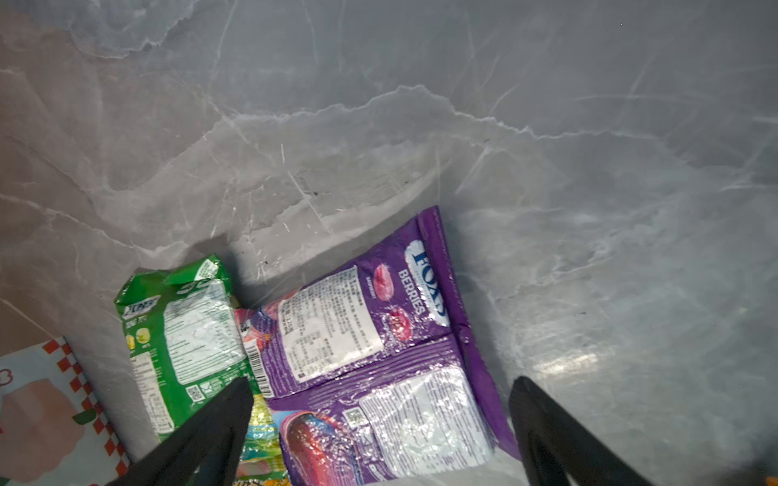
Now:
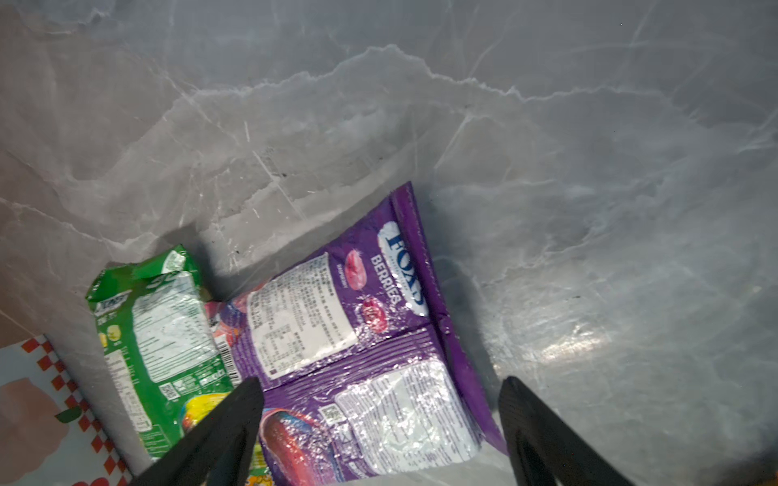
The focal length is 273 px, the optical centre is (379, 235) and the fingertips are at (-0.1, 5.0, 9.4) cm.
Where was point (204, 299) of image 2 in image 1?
[234, 306]
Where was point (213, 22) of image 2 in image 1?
[259, 56]
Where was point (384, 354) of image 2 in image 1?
[407, 360]
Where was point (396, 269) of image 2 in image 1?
[422, 282]
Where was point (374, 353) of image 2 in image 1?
[398, 359]
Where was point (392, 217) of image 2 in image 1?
[418, 236]
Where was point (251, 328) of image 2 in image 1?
[282, 334]
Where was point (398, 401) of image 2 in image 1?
[419, 405]
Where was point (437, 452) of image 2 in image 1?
[454, 455]
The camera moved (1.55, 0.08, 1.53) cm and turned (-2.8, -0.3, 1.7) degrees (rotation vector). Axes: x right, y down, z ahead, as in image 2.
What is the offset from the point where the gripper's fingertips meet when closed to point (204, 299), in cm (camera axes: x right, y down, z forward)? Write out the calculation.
Same point in image 1: (234, 306)
Lens distortion: small
Corrected for the turn = (234, 306) rotated by (2.8, 0.3, -1.7) degrees = (239, 296)
Disparity in x = 239 - 204 = 35 px
Pixels from centre = 239 - 379 = -140 px
Depth = (focal length · move right - pixels from centre · move ahead) / disparity = (273 · 1.55 - (-140) · 1.53) / 35 = (423.15 - (-214.2)) / 35 = 637.35 / 35 = 18.2 cm
Right of the camera ≈ -11.7 cm
Down from the camera ≈ 4.0 cm
Offset = (right, down, depth) - fingertips = (-11.7, 4.0, 18.2) - (-0.1, 5.0, 9.4) = (-11.6, -1.0, 8.8) cm
Between the fingers? no
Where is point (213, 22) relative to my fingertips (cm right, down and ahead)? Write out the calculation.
Same point in image 1: (259, 56)
Lens distortion: small
Corrected for the turn = (259, 56) rotated by (2.8, 0.3, -1.7) degrees = (251, 41)
Disparity in x = 251 - 213 = 38 px
Pixels from centre = 251 - 379 = -128 px
Depth = (focal length · move right - pixels from centre · move ahead) / disparity = (273 · 1.55 - (-128) · 1.53) / 38 = (423.15 - (-195.84)) / 38 = 618.99 / 38 = 16.3 cm
Right of the camera ≈ -9.9 cm
Down from the camera ≈ -11.9 cm
Offset = (right, down, depth) - fingertips = (-9.9, -11.9, 16.3) - (-0.1, 5.0, 9.4) = (-9.8, -16.9, 6.9) cm
Between the fingers? no
